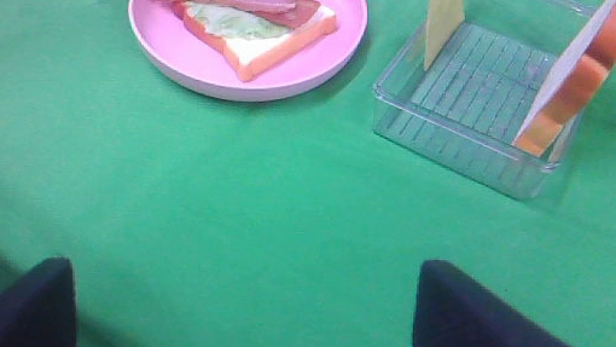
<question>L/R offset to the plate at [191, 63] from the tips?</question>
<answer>left by 3.8 centimetres</answer>
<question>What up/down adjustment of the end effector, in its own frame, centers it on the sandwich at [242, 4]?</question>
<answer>up by 0.1 centimetres</answer>
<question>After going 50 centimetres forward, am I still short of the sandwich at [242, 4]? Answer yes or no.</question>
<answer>no</answer>
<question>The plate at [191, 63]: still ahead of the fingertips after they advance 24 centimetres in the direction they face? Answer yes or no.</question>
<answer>yes</answer>
